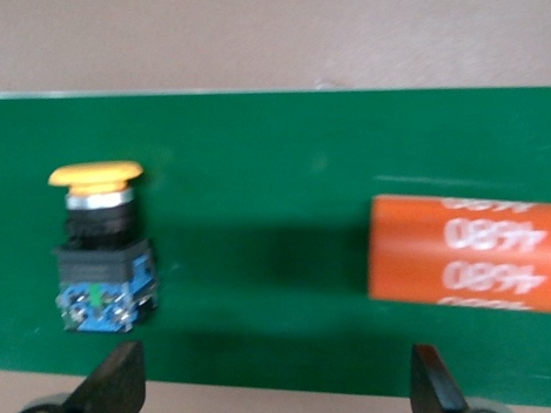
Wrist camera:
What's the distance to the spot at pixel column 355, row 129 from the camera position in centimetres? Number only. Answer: 20.6
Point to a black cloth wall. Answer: Not in frame
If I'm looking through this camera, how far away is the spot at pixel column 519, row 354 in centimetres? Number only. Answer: 20.3
